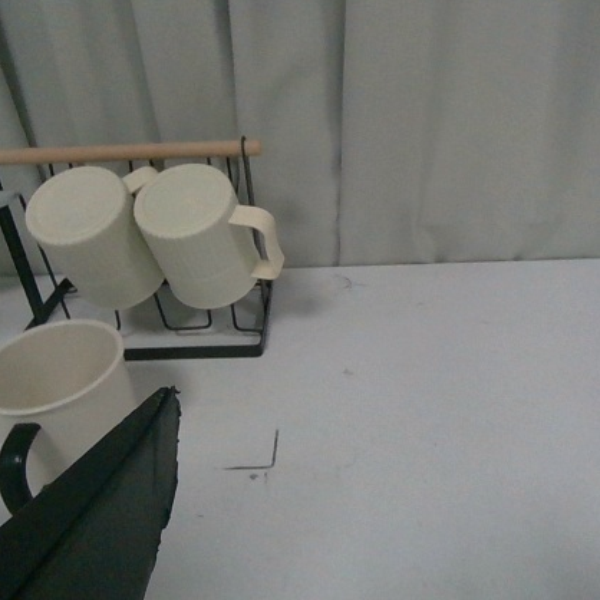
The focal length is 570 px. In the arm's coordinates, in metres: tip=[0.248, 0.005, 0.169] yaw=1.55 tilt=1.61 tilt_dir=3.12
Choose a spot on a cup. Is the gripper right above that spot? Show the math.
Cup: pixel (48, 385)
Where the gripper would land: below the picture
Offset right in the picture ~ -0.229 m
Offset up in the picture ~ 0.246 m
Picture right, in the arm's axes = (cos(yaw), sin(yaw)) = (cos(1.55), sin(1.55)) = (0.021, 1.000)
Picture up, in the arm's axes = (-sin(yaw), cos(yaw)) = (-1.000, 0.021)
Move = offset right * picture right + offset up * picture up = -0.229 * (0.021, 1.000) + 0.246 * (-1.000, 0.021) = (-0.251, -0.224) m
New position = tip + move = (0.248, 0.005) + (-0.251, -0.224) = (-0.003, -0.219) m
Length of the move = sqrt((-0.251)**2 + (-0.224)**2) = 0.336 m
Lined up (within 0.02 m)? 0.336 >= 0.02, so no
